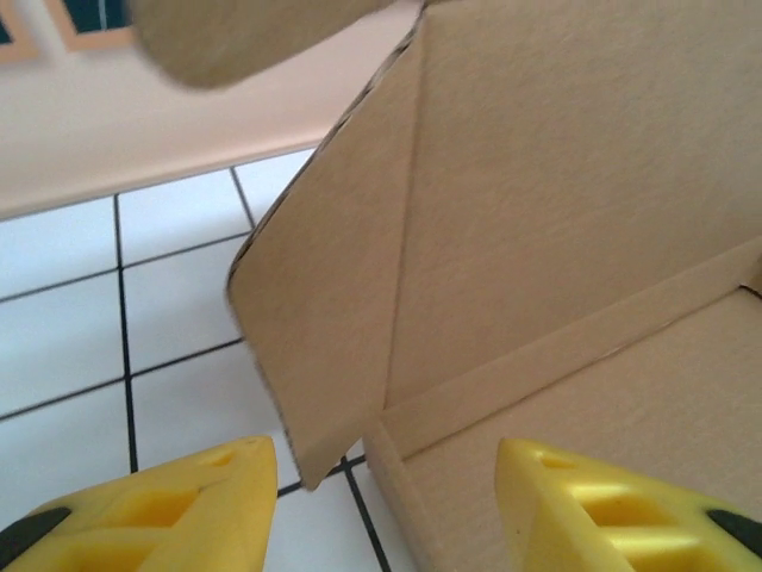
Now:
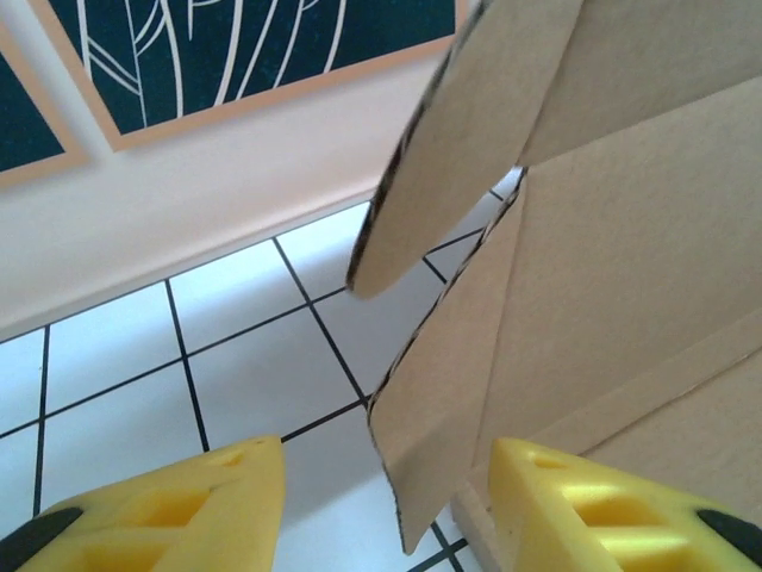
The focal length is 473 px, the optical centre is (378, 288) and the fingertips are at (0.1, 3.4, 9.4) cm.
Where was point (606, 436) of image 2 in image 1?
[531, 391]
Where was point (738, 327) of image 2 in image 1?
[662, 289]
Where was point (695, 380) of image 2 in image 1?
[619, 342]
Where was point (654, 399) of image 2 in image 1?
[578, 357]
